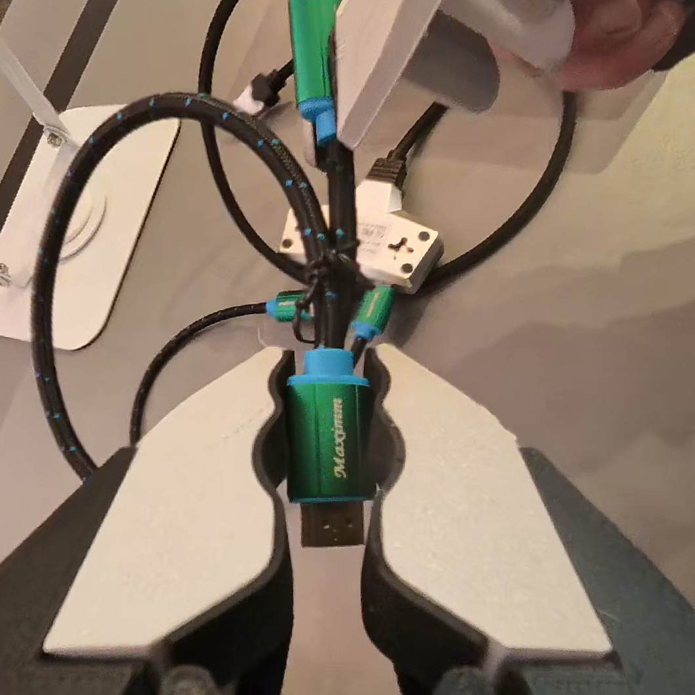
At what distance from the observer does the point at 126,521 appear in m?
0.076

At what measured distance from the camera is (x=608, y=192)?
302mm

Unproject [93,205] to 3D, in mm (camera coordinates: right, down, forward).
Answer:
(-212, -115, 446)

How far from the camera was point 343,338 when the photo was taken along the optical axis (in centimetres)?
12.3

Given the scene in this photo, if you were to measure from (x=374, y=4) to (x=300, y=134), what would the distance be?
0.974ft

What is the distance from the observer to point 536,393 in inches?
10.85

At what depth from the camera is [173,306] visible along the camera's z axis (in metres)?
0.387

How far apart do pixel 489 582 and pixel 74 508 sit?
6.2 cm

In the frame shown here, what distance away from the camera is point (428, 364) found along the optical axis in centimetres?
30.2

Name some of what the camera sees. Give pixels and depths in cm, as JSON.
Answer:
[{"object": "green HDMI plug", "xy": [331, 441], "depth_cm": 11.1}, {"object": "grey table", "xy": [621, 313], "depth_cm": 27.6}, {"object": "white switch", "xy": [409, 250], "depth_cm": 30.5}]

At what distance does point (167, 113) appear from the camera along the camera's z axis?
0.444 feet

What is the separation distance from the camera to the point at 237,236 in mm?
389

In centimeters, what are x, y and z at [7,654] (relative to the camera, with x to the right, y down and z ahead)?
(-4.0, 3.6, 5.7)

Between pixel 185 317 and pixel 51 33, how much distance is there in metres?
0.418
